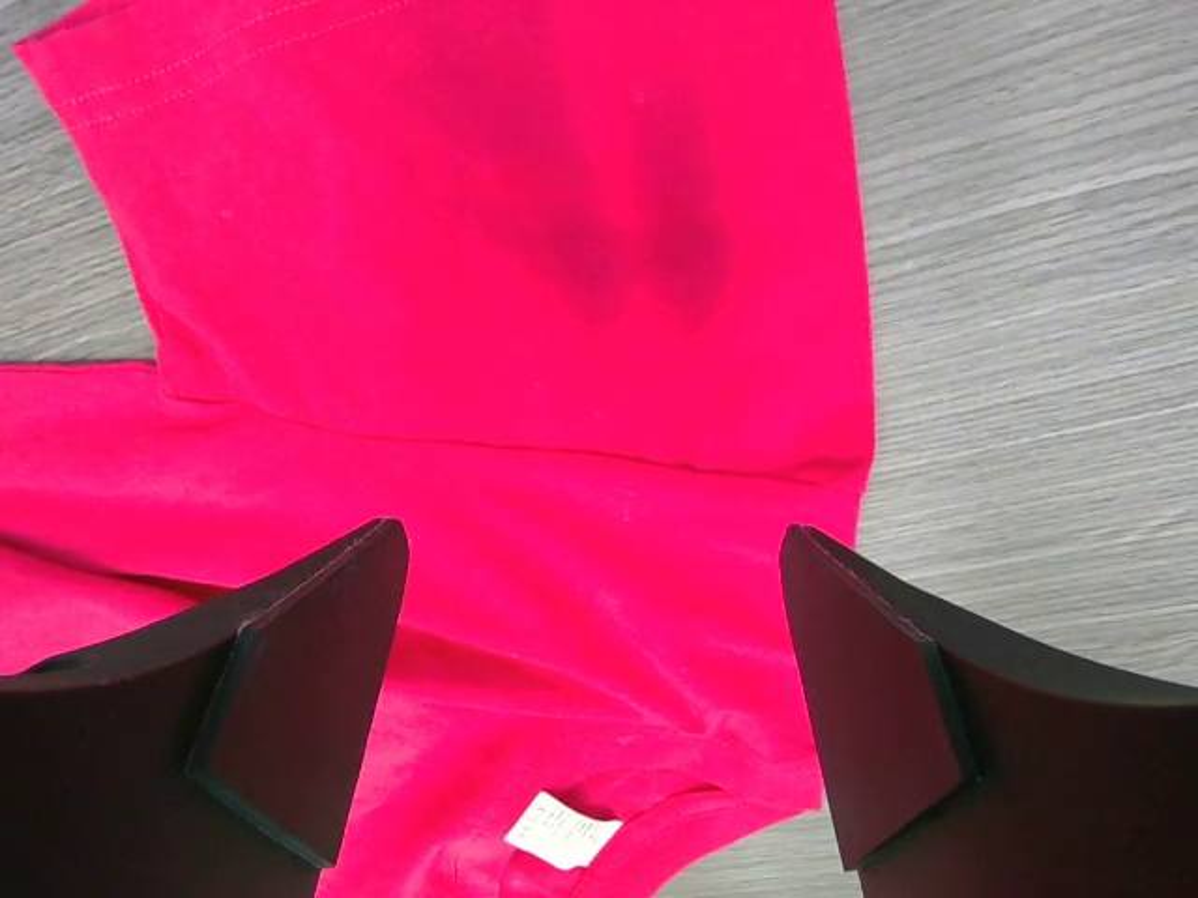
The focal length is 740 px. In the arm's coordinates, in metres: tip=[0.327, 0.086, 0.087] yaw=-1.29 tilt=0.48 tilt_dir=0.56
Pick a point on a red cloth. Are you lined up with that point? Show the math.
Red cloth: pixel (487, 244)
Where the gripper would land: (625, 417)
Offset right in the picture ~ -0.037 m
Offset up in the picture ~ 0.048 m
Picture right, in the arm's axes = (cos(yaw), sin(yaw)) = (cos(-1.29), sin(-1.29)) = (0.277, -0.961)
Picture up, in the arm's axes = (-sin(yaw), cos(yaw)) = (0.961, 0.277)
Move = offset right * picture right + offset up * picture up = -0.037 * (0.277, -0.961) + 0.048 * (0.961, 0.277) = (0.036, 0.049) m
New position = tip + move = (0.327, 0.086) + (0.036, 0.049) = (0.363, 0.135) m
Length of the move = sqrt(0.036**2 + 0.049**2) = 0.061 m
Lined up (within 0.02 m)? 0.061 >= 0.02, so no
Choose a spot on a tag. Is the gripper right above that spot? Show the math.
Tag: pixel (566, 827)
Where the gripper would land: (625, 417)
Offset right in the picture ~ -0.019 m
Offset up in the picture ~ -0.165 m
Picture right, in the arm's axes = (cos(yaw), sin(yaw)) = (cos(-1.29), sin(-1.29)) = (0.277, -0.961)
Picture up, in the arm's axes = (-sin(yaw), cos(yaw)) = (0.961, 0.277)
Move = offset right * picture right + offset up * picture up = -0.019 * (0.277, -0.961) + (-0.165) * (0.961, 0.277) = (-0.164, -0.027) m
New position = tip + move = (0.327, 0.086) + (-0.164, -0.027) = (0.163, 0.059) m
Length of the move = sqrt((-0.164)**2 + (-0.027)**2) = 0.166 m
Lined up (within 0.02 m)? 0.166 >= 0.02, so no
